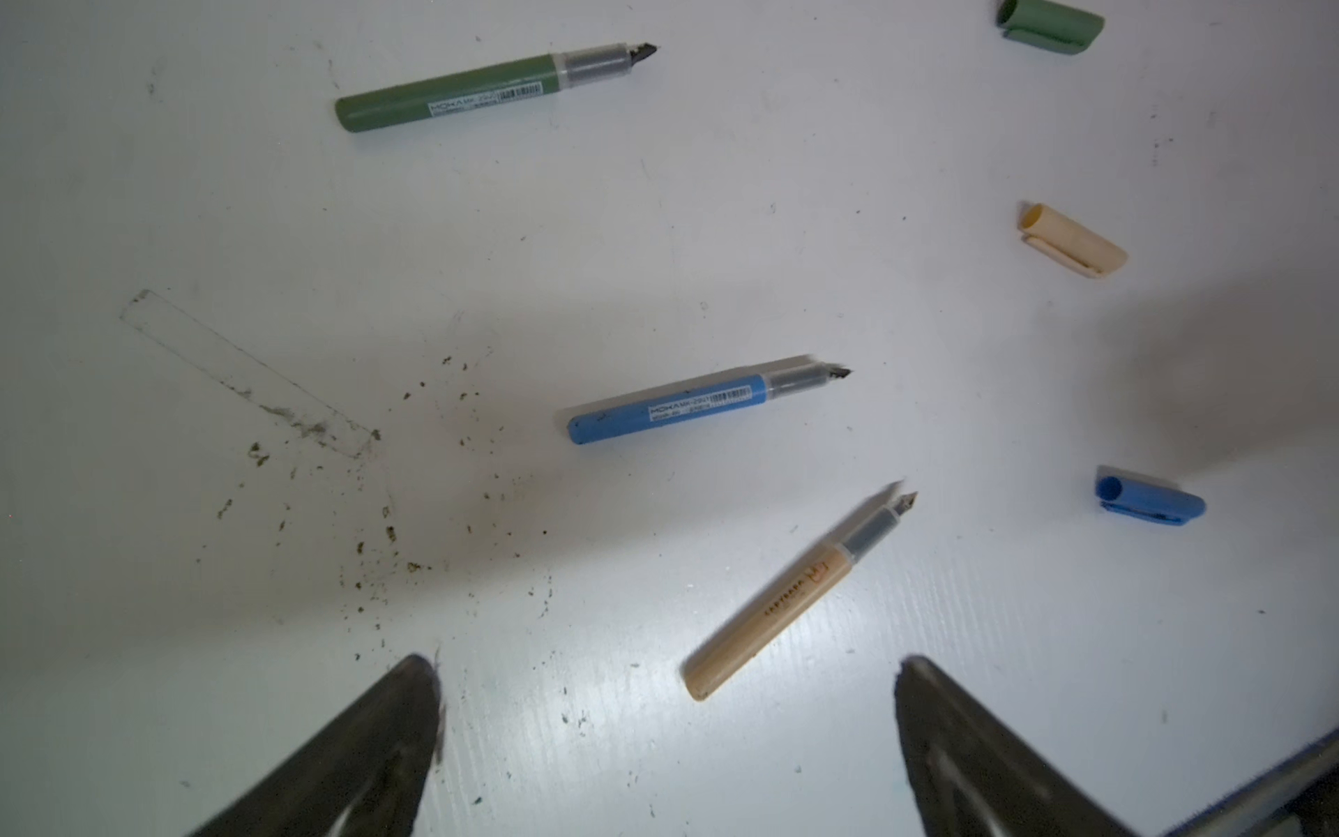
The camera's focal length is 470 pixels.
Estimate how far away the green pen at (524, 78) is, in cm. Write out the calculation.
True span ≈ 12.3 cm
Edges: (338, 117), (655, 51)
Span in pixels = √((655 − 338)² + (117 − 51)²) = 324 px
Distance = focal length × true span ÷ span in pixels = 470 × 12.3 ÷ 324 = 17.8 cm
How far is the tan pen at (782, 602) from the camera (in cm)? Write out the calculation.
True span ≈ 12.2 cm
Edges: (687, 686), (906, 494)
Span in pixels = √((906 − 687)² + (686 − 494)²) = 291 px
Distance = focal length × true span ÷ span in pixels = 470 × 12.2 ÷ 291 = 19.7 cm
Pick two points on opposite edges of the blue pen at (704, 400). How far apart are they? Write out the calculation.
True span ≈ 12.3 cm
Edges: (568, 432), (846, 368)
Span in pixels = √((846 − 568)² + (432 − 368)²) = 285 px
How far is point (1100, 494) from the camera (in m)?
0.236
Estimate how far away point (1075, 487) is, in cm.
23.4
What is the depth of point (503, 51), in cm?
18.5
